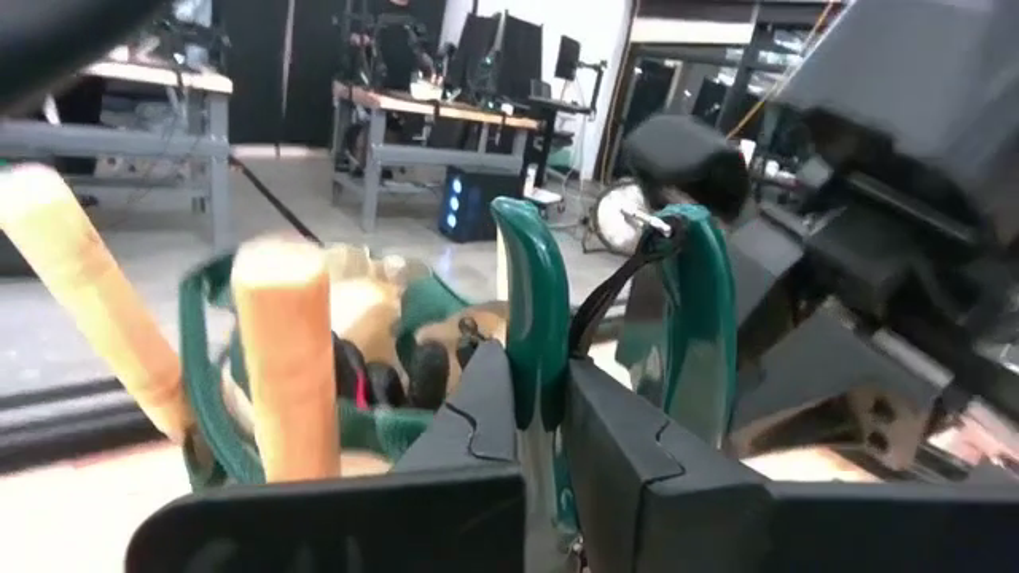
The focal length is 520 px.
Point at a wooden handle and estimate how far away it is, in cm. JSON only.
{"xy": [298, 416], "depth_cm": 11.4}
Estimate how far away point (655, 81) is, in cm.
507.1
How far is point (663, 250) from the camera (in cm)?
10.4
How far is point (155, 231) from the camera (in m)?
2.584
